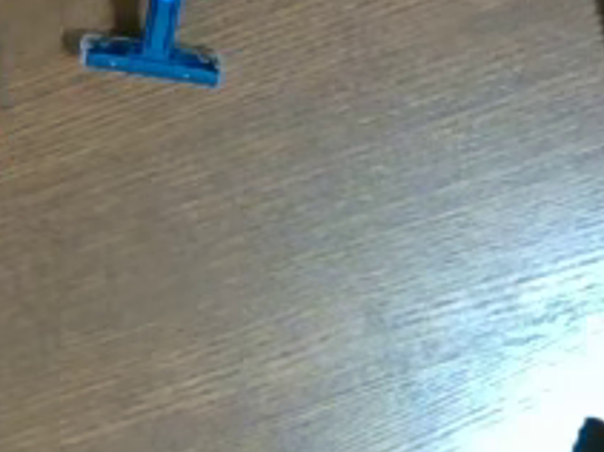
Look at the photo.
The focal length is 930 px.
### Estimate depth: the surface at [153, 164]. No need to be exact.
Around 29 centimetres.

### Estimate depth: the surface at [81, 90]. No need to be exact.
Around 28 centimetres.

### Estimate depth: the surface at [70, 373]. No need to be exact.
Around 29 centimetres.

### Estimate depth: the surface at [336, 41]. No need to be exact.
Around 30 centimetres.

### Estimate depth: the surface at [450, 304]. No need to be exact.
Around 32 centimetres.

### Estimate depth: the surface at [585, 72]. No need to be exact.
Around 32 centimetres.

